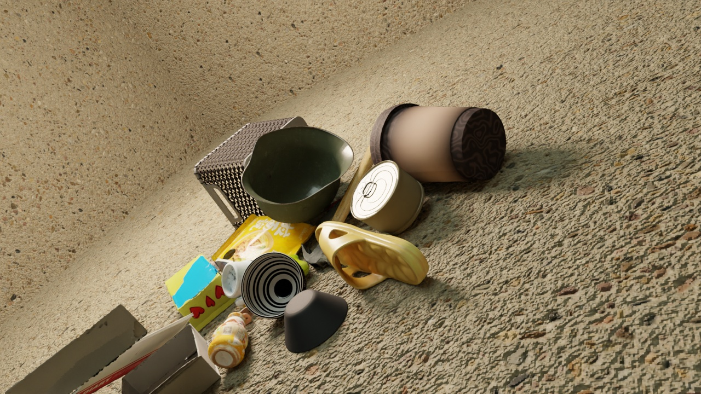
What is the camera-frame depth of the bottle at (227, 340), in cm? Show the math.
Opposite edges: (238, 311), (221, 367)
True size across the line of sight ≈ 10.4 cm
Size in pixels = √((238 − 221)² + (367 − 311)²) = 59 px
Focal length ≈ 500 px
Distance from the camera = focal length × true size ÷ size in pixels = 500 × 10.4 ÷ 59 = 88.1 cm
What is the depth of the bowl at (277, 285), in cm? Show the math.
Opposite edges: (273, 252), (273, 318)
True size across the line of sight ≈ 12.3 cm
Size in pixels = 318 − 252 = 66 px
Distance from the camera = focal length × true size ÷ size in pixels = 500 × 12.3 ÷ 66 = 93.2 cm
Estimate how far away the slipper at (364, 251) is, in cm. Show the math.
Opposite edges: (316, 238), (428, 269)
True size across the line of sight ≈ 19.3 cm
Size in pixels = √((428 − 316)² + (269 − 238)²) = 116 px
Distance from the camera = focal length × true size ÷ size in pixels = 500 × 19.3 ÷ 116 = 83.2 cm
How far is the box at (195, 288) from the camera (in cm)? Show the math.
Opposite edges: (181, 268), (218, 315)
True size across the line of sight ≈ 13.9 cm
Size in pixels = √((218 − 181)² + (315 − 268)²) = 60 px
Distance from the camera = focal length × true size ÷ size in pixels = 500 × 13.9 ÷ 60 = 115.8 cm
